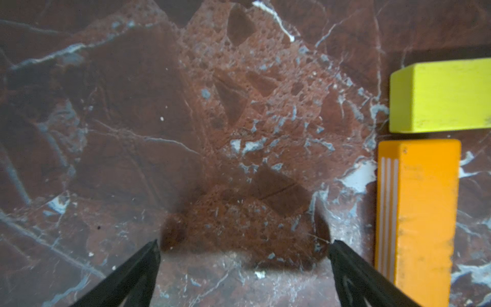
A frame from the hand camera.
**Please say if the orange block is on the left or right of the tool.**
right

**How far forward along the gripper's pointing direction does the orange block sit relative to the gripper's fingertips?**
about 0.7 centimetres

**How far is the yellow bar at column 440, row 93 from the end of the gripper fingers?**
about 11.7 centimetres

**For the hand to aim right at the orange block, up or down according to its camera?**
up

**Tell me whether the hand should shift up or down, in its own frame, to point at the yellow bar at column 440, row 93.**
up

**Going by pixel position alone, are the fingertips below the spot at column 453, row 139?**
yes

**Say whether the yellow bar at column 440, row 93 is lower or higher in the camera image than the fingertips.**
higher

